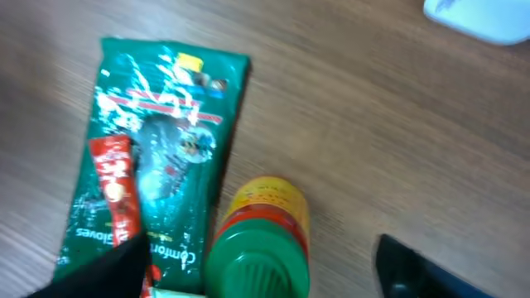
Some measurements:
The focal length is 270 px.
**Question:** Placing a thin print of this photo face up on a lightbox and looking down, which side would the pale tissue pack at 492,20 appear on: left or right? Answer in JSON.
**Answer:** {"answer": "right"}

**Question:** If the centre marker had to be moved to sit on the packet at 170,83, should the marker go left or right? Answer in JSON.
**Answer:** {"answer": "left"}

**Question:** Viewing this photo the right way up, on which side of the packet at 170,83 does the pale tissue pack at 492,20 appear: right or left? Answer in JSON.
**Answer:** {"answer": "right"}

